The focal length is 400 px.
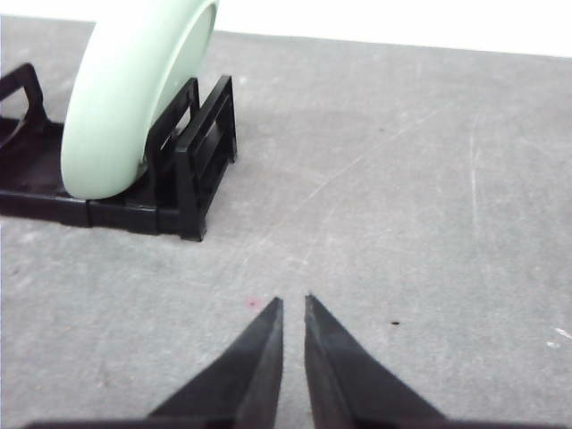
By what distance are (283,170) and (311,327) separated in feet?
0.905

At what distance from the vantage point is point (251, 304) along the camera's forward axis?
0.255m

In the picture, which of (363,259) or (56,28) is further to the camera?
(56,28)

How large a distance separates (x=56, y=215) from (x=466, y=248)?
0.996 ft

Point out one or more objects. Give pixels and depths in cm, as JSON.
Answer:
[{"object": "green plate", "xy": [125, 98], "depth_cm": 20.5}]

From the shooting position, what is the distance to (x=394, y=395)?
0.073m

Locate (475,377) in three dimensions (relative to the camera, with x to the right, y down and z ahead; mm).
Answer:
(101, 91, 224)

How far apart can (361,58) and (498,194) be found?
0.325 m

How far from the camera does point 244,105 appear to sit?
18.18 inches

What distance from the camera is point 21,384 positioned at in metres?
0.210

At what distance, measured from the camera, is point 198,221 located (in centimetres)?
28.7

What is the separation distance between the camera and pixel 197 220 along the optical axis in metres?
0.285

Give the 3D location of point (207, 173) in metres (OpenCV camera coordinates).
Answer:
(-0.067, -0.031, 0.316)

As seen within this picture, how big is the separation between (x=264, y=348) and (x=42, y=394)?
179mm

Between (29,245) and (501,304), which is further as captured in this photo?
(29,245)

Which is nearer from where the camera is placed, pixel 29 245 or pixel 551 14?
pixel 29 245

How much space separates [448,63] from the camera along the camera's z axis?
0.589 m

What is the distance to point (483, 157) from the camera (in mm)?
400
